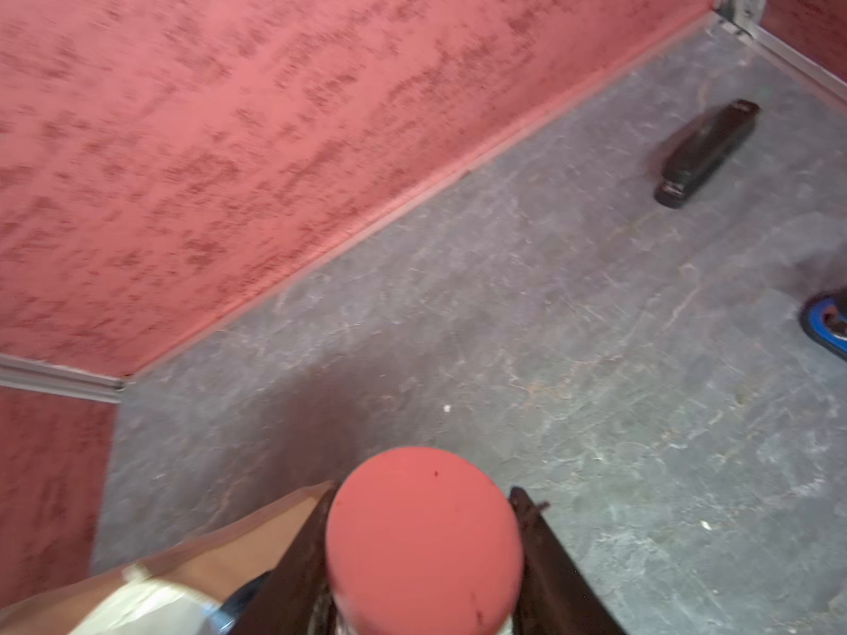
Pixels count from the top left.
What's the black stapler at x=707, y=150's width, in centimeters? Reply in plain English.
The black stapler at x=707, y=150 is roughly 4.2 centimeters across.

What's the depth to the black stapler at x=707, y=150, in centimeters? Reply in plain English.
The black stapler at x=707, y=150 is at a depth of 33.7 centimeters.

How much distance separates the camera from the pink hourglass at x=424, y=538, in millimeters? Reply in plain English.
The depth of the pink hourglass at x=424, y=538 is 74 millimeters.

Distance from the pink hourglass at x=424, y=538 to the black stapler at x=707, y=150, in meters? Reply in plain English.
A straight line from the black stapler at x=707, y=150 to the pink hourglass at x=424, y=538 would be 0.422 meters long.

